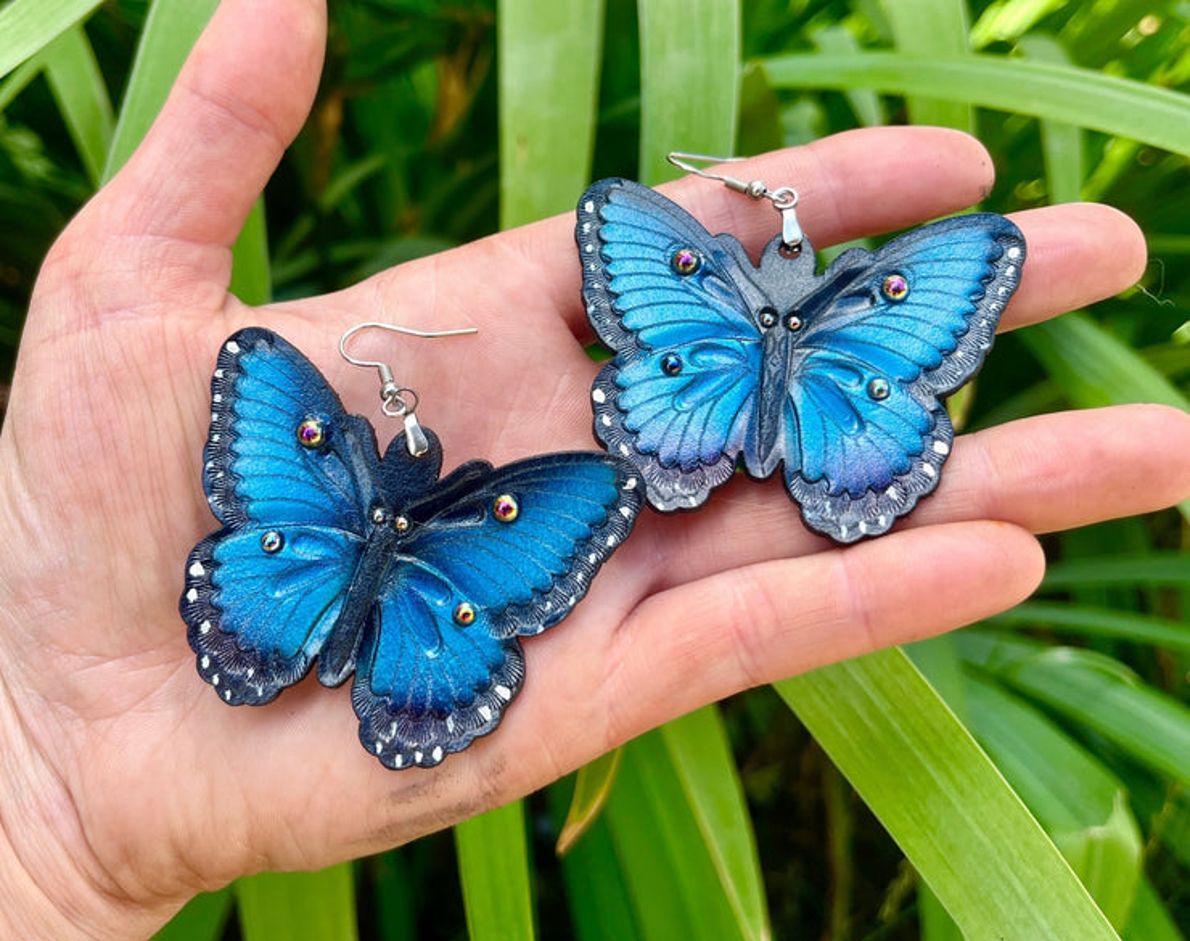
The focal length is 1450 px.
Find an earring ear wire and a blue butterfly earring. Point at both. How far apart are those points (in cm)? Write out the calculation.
Earring ear wire: at (394, 390), depth ≈ 23.2 cm
Blue butterfly earring: at (383, 555), depth ≈ 21.8 cm
Difference across the image ≈ 2.6 cm
Depth difference = 23.2 − 21.8 = 1.4 cm
Distance = √(difference across the image² + depth difference²) = √(2.6² + 1.4²) = 3.0 cm
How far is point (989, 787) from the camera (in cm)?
21.0
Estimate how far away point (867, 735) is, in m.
0.219
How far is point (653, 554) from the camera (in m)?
0.233
